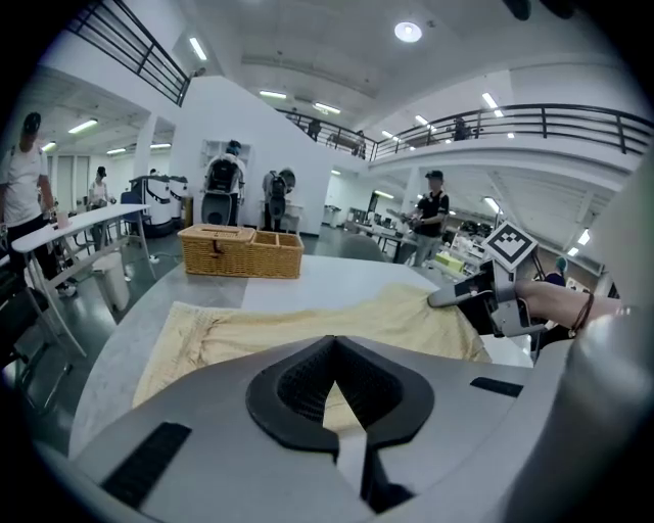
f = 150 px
Q1. What distance separates point (387, 156) from the camera?
A: 22.6 feet
B: 13.2 feet
A1. B

Q2. Is point (377, 126) at a shallower depth than point (304, 299)?
A: Yes
B: No
A2. B

Q3. Which is nearer in depth, point (217, 287) or point (406, 196)?
A: point (217, 287)
B: point (406, 196)
A3. A

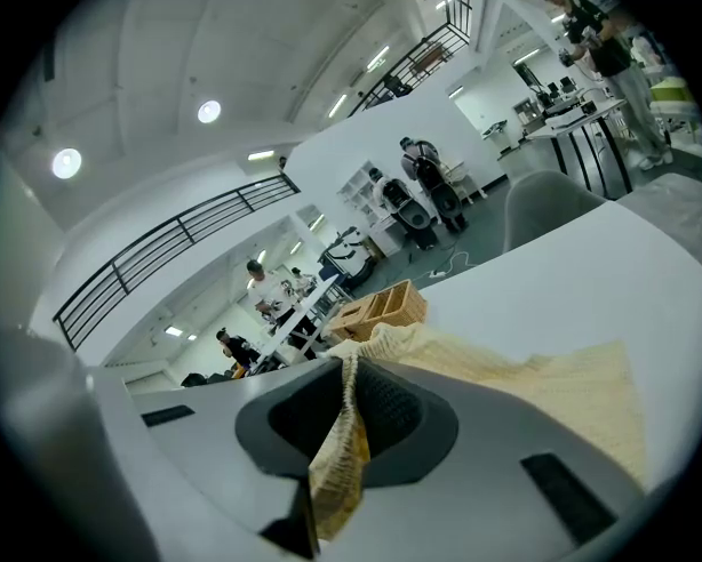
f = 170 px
Q4. What distance separates point (380, 275) from the camera?
A: 15.1 feet
B: 10.8 feet
A4. B

Q5. Is point (377, 264) at a shallower depth than point (467, 195)?
A: Yes
B: No
A5. B

Q6. Which is nearer in depth, point (483, 283) or point (327, 256)?
A: point (327, 256)
B: point (483, 283)
A6. B

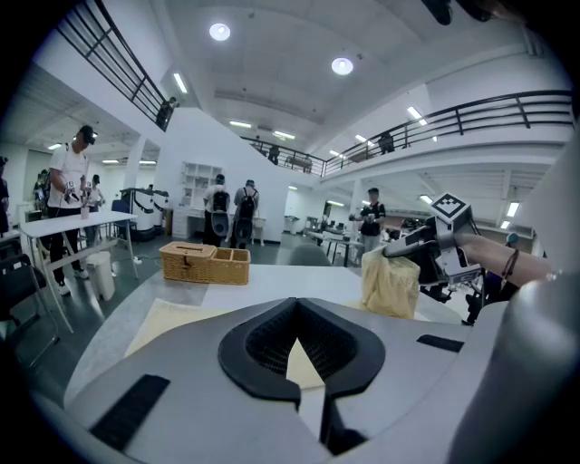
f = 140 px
Q7. What distance separates point (275, 112) from the camera?
A: 34.0 feet
B: 18.5 feet
A7. B

Q8. Is point (346, 271) at a shallower depth than point (234, 169)?
A: Yes
B: No
A8. A

Q9. Which is nearer in depth, point (285, 131) or point (178, 323)?
A: point (178, 323)
B: point (285, 131)
A9. A

